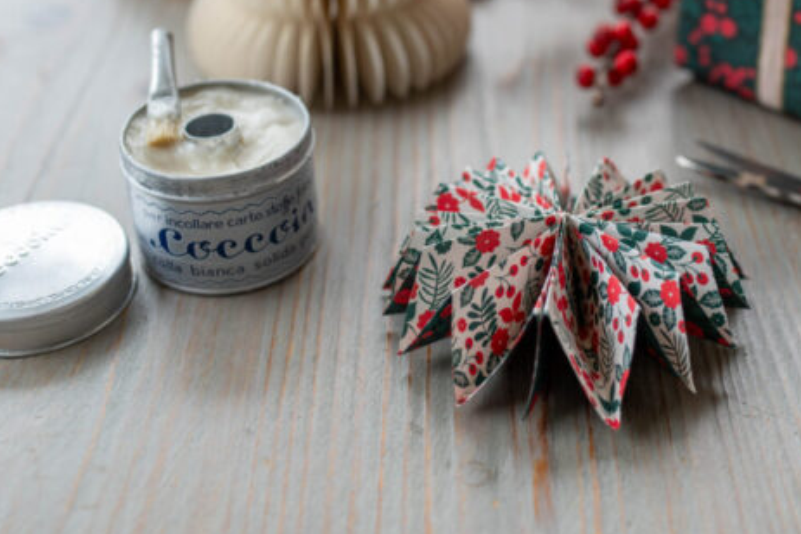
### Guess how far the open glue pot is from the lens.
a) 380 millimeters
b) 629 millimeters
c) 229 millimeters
b)

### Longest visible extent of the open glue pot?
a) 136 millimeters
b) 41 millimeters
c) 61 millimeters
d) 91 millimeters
d)

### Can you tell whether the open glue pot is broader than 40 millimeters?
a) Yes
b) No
a)

